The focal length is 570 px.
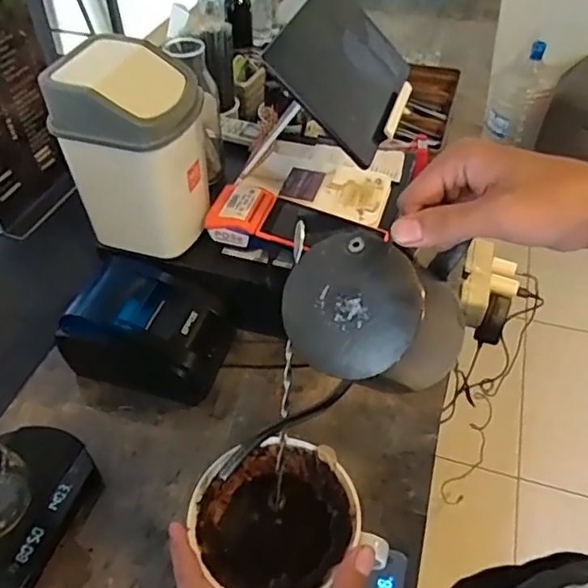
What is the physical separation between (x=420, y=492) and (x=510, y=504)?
111.5cm

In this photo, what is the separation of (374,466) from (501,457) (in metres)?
1.107

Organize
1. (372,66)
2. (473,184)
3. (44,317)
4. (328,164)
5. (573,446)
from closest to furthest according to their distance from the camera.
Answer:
(473,184)
(372,66)
(328,164)
(44,317)
(573,446)

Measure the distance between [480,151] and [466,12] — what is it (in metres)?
1.399

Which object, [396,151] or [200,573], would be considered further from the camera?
[396,151]

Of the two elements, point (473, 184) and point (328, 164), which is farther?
point (328, 164)

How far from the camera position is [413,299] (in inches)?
13.12

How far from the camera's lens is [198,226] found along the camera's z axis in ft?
2.279

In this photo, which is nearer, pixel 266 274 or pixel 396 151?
pixel 266 274

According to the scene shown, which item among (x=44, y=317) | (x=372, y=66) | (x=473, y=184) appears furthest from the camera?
(x=44, y=317)

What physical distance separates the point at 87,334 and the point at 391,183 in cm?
44.8

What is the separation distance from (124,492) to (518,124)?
219.5cm

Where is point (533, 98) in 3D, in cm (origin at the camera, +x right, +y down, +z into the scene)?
(94.0, -76.8, 224.8)

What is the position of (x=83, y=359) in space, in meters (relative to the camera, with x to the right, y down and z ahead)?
(-0.251, 0.078, 0.683)

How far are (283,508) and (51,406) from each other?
40.6cm

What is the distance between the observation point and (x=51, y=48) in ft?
8.298

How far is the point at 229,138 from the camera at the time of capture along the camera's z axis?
0.864 meters

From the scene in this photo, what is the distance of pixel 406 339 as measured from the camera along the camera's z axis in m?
0.332

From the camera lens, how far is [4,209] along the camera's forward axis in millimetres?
893

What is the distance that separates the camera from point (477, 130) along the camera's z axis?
1117 mm

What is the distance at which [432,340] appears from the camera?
16.75 inches

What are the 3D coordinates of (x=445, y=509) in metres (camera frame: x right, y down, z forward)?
(0.415, 0.590, 1.571)

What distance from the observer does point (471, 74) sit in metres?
1.218
